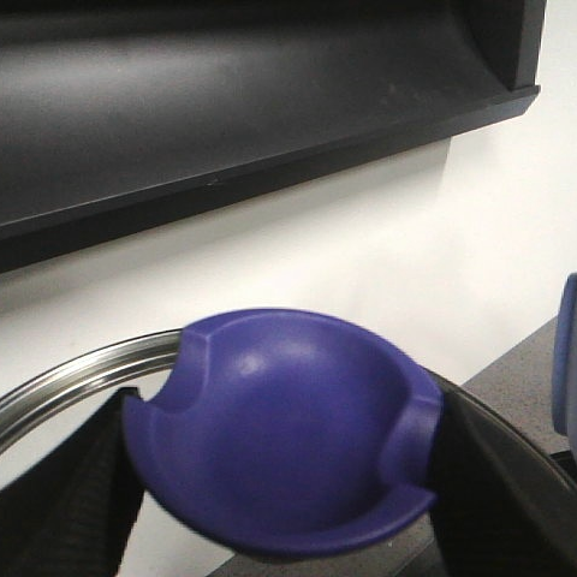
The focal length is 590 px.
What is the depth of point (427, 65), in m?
0.417
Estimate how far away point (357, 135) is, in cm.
36.0
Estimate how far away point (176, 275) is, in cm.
37.0
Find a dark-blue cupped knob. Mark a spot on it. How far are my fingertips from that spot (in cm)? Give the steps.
Where the fingertips would meet: at (289, 432), depth ≈ 11.6 cm
Dark-blue cupped knob: at (284, 438), depth ≈ 11.0 cm
Ahead = object depth − fingertip depth = 11.0 − 11.6 = -0.6 cm
Right of the fingertips ≈ -0.1 cm
Down from the fingertips ≈ -0.1 cm
Total distance = √(ahead² + right² + down²) = √((-0.6)² + (-0.1)² + (-0.1)²) = 0.6 cm
